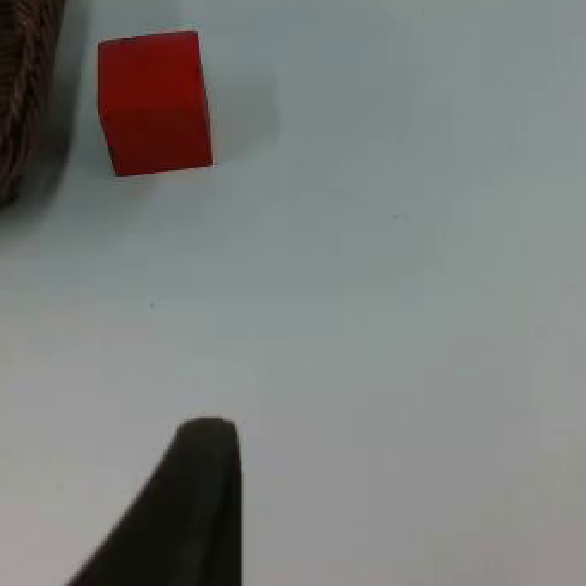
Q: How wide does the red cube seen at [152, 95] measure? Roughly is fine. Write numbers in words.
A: Five centimetres
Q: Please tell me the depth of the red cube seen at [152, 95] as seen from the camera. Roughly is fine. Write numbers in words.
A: Forty-eight centimetres
